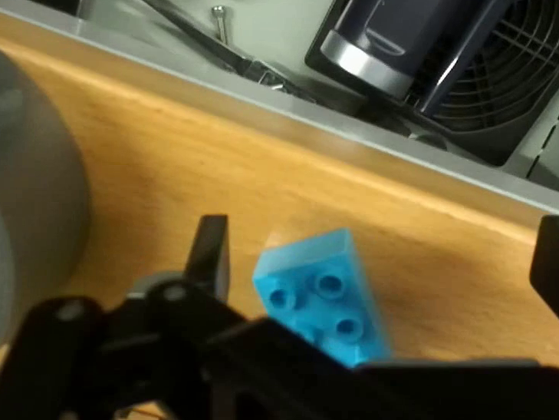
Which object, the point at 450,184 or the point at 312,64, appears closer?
the point at 450,184

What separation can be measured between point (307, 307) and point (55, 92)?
10.3 cm

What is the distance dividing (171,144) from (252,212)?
0.111ft

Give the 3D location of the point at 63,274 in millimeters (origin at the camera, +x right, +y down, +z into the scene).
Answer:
(-71, 21, 186)

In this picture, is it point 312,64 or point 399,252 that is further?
point 312,64

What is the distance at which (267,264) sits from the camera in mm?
178

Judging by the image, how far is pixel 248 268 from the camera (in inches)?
7.58

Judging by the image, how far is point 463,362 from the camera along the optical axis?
97mm

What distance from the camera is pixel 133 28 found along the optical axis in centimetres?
30.6

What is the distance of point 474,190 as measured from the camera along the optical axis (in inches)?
7.80

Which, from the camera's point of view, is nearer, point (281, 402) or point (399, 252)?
point (281, 402)

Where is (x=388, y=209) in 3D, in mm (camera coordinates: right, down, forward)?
(34, 0, 178)

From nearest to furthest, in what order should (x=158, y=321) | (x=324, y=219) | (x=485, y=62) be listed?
1. (x=158, y=321)
2. (x=324, y=219)
3. (x=485, y=62)

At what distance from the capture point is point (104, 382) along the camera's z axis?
11.0 cm

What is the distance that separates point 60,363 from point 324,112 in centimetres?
16.7

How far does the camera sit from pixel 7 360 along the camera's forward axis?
0.092 metres

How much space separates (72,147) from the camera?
0.180m

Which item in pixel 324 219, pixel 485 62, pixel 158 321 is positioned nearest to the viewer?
pixel 158 321

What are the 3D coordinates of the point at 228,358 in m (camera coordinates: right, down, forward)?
(-0.008, 0.023, 0.089)

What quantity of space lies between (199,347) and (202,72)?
0.153 meters

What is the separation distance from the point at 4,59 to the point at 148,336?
0.108 meters

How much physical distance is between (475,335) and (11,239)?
15.0 cm

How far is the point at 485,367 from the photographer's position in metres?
0.095
